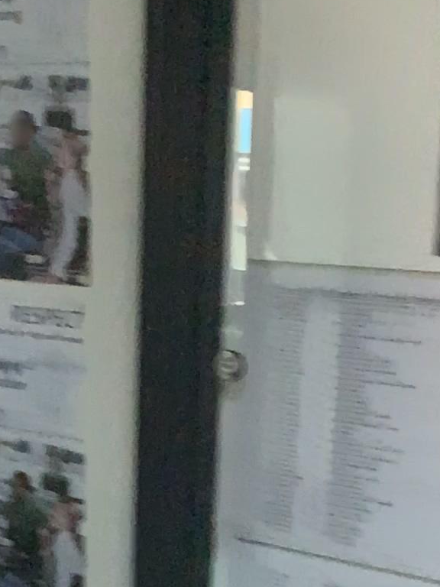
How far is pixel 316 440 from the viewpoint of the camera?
4.16 ft

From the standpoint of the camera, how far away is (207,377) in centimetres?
129

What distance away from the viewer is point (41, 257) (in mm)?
1455

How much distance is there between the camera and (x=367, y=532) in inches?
48.9

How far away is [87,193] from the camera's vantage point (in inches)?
55.7

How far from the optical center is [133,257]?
1.38 m

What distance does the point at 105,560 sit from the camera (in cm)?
143

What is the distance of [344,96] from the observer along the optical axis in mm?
1235

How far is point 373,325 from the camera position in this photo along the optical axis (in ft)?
4.02
